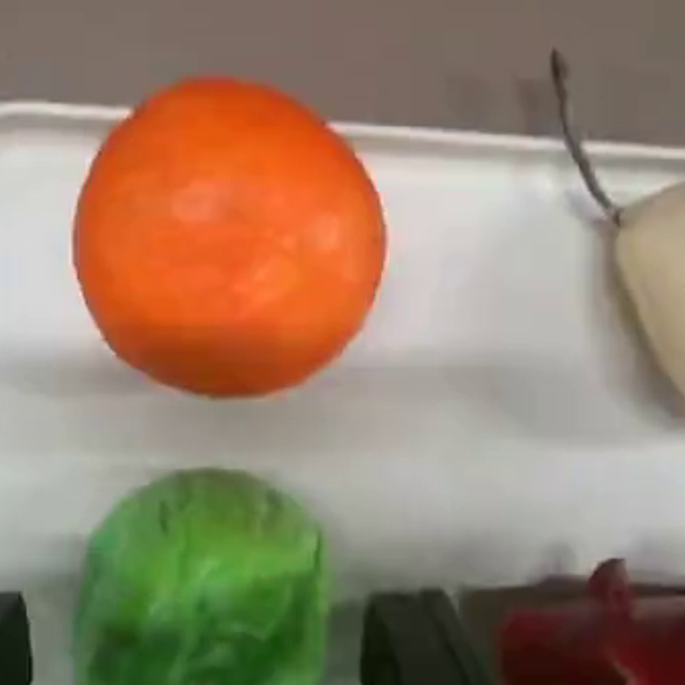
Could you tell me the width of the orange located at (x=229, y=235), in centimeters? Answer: Around 6.8 centimeters, I'd say.
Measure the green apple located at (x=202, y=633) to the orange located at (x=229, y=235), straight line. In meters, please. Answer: approx 0.084 meters
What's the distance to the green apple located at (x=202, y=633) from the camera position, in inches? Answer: Around 6.6 inches.
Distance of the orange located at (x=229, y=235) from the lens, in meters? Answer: 0.159 meters.
